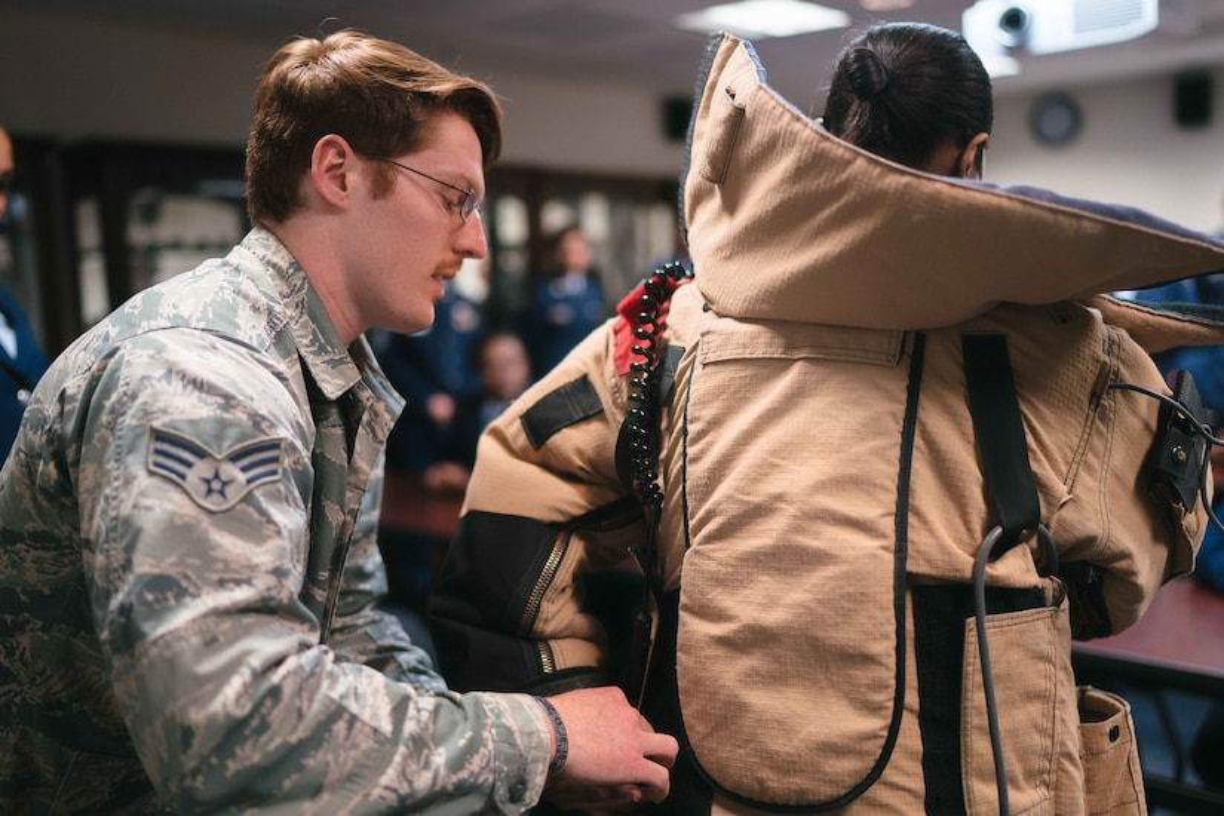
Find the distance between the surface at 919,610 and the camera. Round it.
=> The depth is 122 centimetres.
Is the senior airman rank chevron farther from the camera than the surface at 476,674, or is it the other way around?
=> It's the surface at 476,674.
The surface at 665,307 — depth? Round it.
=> That's 143 centimetres.
